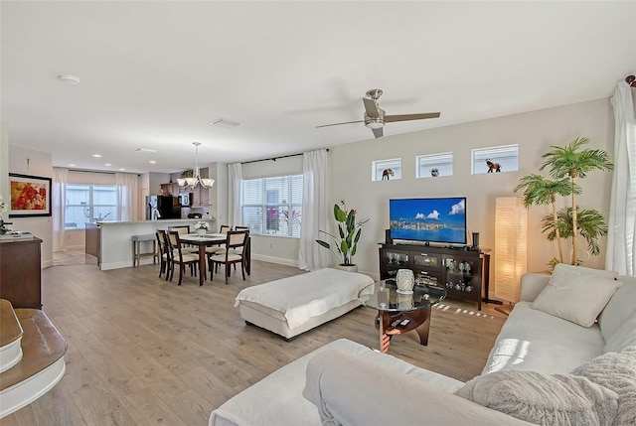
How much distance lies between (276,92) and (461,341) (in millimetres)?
3195

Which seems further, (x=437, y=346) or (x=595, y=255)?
(x=595, y=255)

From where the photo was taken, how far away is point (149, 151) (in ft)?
21.2

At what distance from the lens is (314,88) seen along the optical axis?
10.2 feet

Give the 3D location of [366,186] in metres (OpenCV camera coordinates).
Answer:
(0.90, -0.50, 5.61)

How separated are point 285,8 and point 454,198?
347cm

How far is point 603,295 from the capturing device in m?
2.30

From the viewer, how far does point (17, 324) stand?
1.37 metres

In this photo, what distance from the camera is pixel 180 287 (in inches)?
197

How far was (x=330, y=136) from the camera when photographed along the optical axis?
5246 millimetres

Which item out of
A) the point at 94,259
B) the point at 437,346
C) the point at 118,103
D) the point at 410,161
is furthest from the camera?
the point at 94,259

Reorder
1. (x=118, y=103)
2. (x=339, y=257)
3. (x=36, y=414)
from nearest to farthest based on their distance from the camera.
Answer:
(x=36, y=414)
(x=118, y=103)
(x=339, y=257)

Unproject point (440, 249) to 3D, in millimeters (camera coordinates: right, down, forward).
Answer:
(1719, 515, 4199)

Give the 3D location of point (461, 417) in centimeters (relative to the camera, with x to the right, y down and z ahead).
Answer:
(33, 48, 70)

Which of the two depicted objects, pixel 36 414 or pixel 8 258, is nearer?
pixel 36 414

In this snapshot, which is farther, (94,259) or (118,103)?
(94,259)

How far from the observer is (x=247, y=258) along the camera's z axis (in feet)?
19.5

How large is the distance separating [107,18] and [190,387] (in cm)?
261

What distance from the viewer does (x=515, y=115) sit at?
4023 millimetres

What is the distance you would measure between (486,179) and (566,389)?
159 inches

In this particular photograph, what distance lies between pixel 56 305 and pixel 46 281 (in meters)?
1.79

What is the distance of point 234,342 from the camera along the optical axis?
118 inches

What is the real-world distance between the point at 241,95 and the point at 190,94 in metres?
0.55
